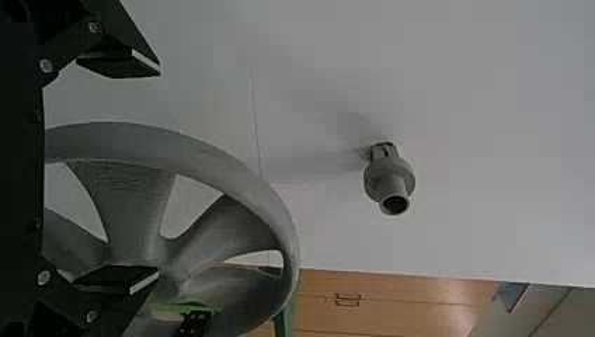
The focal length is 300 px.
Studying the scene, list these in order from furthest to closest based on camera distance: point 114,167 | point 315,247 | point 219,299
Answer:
1. point 315,247
2. point 219,299
3. point 114,167

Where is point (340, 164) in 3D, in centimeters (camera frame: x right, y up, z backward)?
(7.0, 0.9, -48.9)

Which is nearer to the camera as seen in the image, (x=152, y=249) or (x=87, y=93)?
(x=152, y=249)

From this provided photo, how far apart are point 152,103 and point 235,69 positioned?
14.5cm

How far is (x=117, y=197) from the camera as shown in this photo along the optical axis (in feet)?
0.76

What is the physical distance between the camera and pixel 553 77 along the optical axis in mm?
385

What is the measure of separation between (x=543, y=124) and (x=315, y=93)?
324 millimetres

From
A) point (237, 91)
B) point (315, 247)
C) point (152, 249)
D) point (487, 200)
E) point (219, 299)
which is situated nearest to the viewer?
point (152, 249)

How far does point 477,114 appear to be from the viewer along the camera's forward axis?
0.42 metres

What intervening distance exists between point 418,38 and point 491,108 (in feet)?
0.48

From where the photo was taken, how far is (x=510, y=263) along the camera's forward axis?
0.58 metres

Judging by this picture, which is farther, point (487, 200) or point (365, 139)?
point (487, 200)

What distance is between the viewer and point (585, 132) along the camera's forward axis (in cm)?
42.2

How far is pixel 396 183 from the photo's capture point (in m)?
0.38

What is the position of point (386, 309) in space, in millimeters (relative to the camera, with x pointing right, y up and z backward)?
(462, -714, -1549)

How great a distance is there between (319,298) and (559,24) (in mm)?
1464

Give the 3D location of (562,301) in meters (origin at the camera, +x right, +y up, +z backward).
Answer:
(1.621, -0.798, -1.837)

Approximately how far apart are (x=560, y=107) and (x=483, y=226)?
0.746 ft

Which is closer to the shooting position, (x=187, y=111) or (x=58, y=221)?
(x=58, y=221)

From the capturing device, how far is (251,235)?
0.28m

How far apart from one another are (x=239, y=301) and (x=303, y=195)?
0.23m

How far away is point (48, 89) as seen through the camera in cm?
46.3

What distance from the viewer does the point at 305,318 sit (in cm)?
166.6
